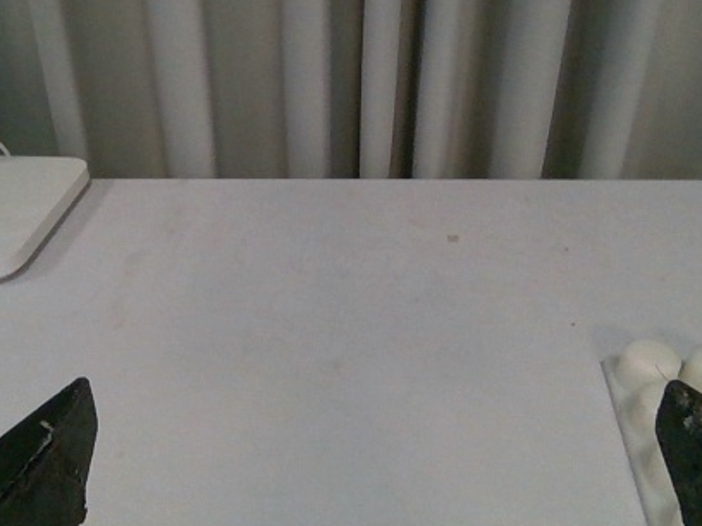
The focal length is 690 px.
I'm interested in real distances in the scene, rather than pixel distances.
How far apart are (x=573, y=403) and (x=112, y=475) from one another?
22.5 cm

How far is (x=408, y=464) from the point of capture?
0.317 metres

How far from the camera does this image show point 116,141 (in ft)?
1.956

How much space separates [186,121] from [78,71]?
9.8 cm

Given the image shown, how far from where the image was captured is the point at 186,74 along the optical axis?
539 millimetres

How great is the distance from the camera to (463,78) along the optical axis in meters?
0.547

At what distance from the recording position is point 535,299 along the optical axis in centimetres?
42.5

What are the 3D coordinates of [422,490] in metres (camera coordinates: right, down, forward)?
(0.031, 0.100, 0.305)

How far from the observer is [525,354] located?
382 millimetres

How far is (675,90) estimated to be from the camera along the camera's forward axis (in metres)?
0.572

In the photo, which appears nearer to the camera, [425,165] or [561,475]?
[561,475]

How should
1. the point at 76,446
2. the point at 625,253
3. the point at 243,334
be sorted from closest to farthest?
the point at 76,446 → the point at 243,334 → the point at 625,253

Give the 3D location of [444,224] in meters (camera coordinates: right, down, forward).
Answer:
(0.067, -0.028, 0.503)

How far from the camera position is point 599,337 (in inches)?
15.59

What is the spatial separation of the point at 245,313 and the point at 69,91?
278 mm

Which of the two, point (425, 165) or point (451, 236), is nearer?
point (451, 236)

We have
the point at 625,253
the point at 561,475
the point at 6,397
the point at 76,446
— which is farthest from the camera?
the point at 625,253

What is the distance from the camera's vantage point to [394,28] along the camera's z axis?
0.514 m

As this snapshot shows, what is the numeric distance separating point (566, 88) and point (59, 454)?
0.558 meters

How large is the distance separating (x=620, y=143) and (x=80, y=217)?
43.4 centimetres

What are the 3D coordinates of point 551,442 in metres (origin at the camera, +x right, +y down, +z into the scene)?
(0.094, 0.084, 0.330)

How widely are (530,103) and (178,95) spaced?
28.4 cm

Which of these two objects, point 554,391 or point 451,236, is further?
point 451,236
